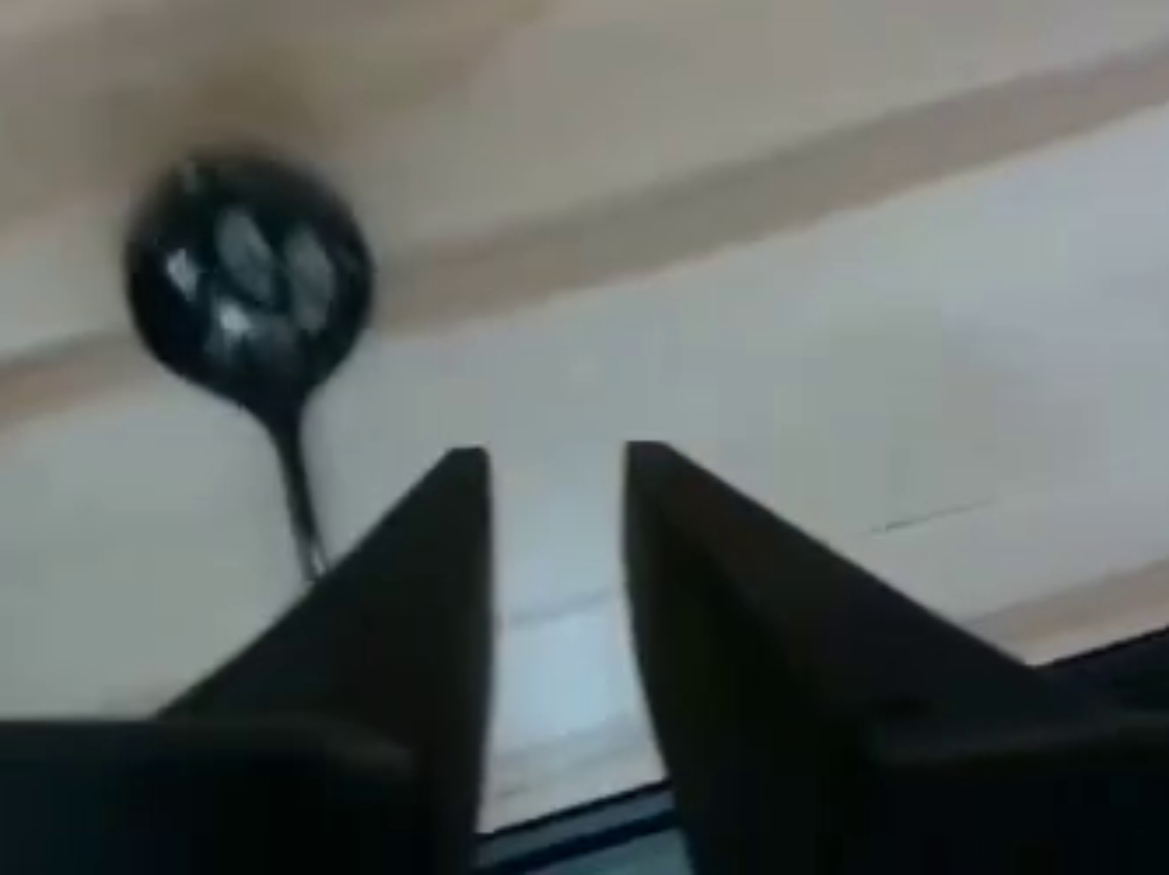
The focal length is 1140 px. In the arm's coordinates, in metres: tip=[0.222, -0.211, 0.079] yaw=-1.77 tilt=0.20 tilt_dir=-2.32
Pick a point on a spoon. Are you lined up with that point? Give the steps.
Spoon: at (246, 246)
Spot straight below the gripper: (418, 182)
Offset right in the picture ≈ -0.028 m
Offset up in the picture ≈ -0.006 m
Picture right, in the arm's axes = (cos(yaw), sin(yaw)) = (cos(-1.77), sin(-1.77)) = (-0.198, -0.980)
Picture up, in the arm's axes = (-sin(yaw), cos(yaw)) = (0.980, -0.198)
Move = offset right × picture right + offset up × picture up = -0.028 × (-0.198, -0.980) + (-0.006) × (0.980, -0.198) = (0.000, 0.029) m
New position = tip + move = (0.222, -0.211) + (0.000, 0.029) = (0.222, -0.182) m
Distance to move = √(0.000² + 0.029²) = 0.029 m
Lined up (within 0.02 m)? 0.029 ≥ 0.02, so no
